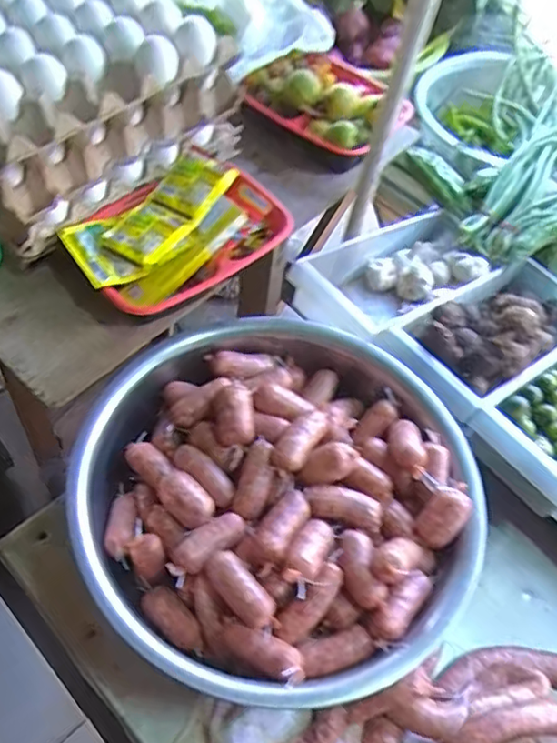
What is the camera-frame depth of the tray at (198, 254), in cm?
61.0
